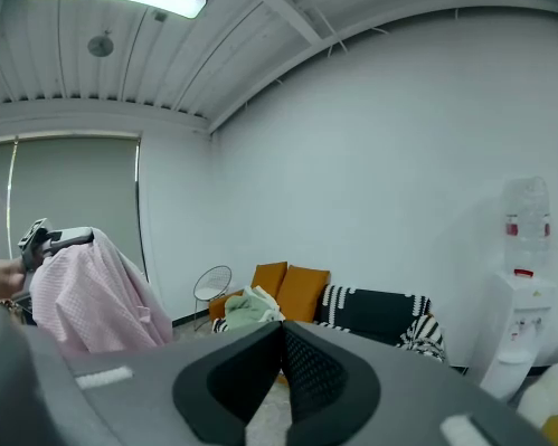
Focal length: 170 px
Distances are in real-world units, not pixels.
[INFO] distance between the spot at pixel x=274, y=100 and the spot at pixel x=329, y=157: 108 cm
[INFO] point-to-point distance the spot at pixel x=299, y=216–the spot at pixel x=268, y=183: 54 cm
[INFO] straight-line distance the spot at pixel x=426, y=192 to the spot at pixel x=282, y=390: 178 cm
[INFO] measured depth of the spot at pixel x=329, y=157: 139 cm
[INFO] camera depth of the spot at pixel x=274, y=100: 179 cm
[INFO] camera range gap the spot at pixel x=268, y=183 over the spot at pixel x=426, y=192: 95 cm
